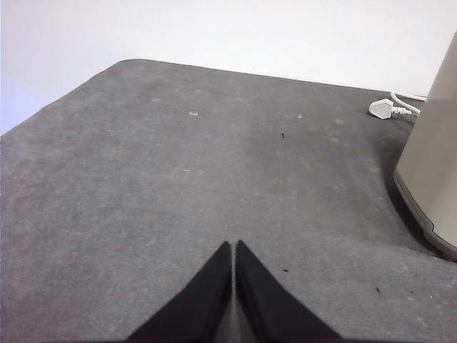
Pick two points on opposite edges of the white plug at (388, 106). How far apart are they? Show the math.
Physical size ≈ 3.1 cm
Edges: (387, 99), (391, 116)
Apparent size = √((391 − 387)² + (116 − 99)²) = 17 px
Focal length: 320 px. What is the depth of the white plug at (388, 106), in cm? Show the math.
Distance from the camera = focal length × physical size ÷ apparent size = 320 × 3.1 ÷ 17 = 58.4 cm
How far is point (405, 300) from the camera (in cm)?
25.5
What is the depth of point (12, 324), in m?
0.210
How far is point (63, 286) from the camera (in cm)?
23.7
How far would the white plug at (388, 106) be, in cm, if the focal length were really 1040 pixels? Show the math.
Distance from the camera = focal length × physical size ÷ apparent size = 1040 × 3.1 ÷ 17 = 189.6 cm
